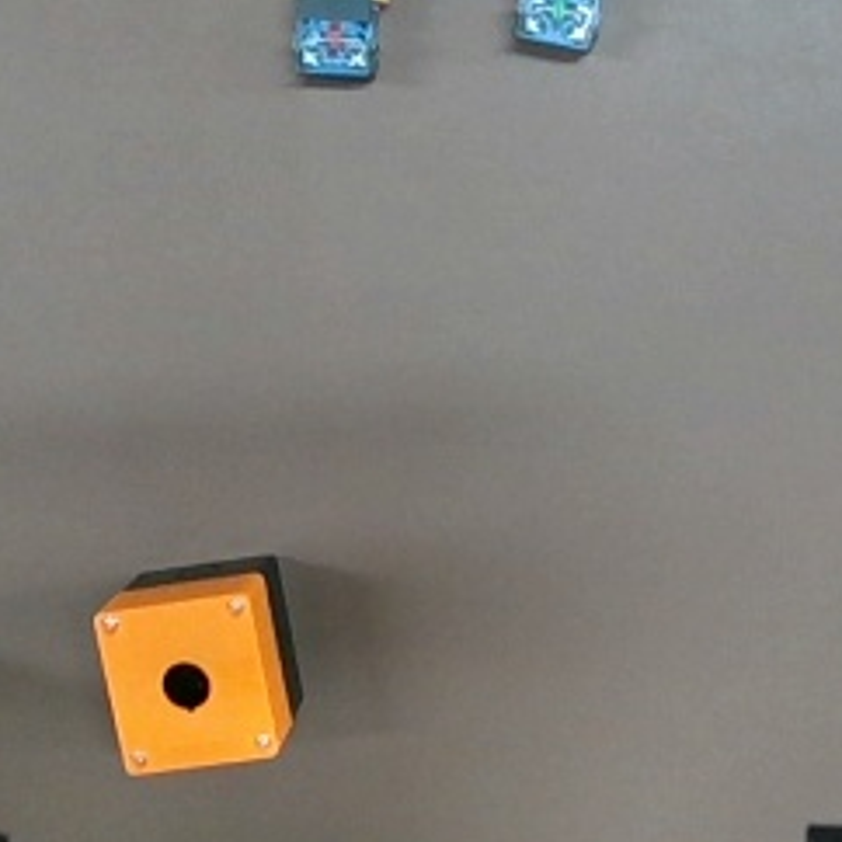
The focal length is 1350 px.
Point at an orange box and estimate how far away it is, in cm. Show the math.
Position in the image: (200, 655)
Edge pixels: (105, 685), (293, 650)
Apparent size = √((293 - 105)² + (685 - 650)²) = 191 px
True size ≈ 8.6 cm
Depth = focal length · true size / apparent size = 1350 · 8.6 / 191 = 60.8 cm
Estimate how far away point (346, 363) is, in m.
0.643
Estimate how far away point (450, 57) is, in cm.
61.9
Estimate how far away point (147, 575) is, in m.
0.663
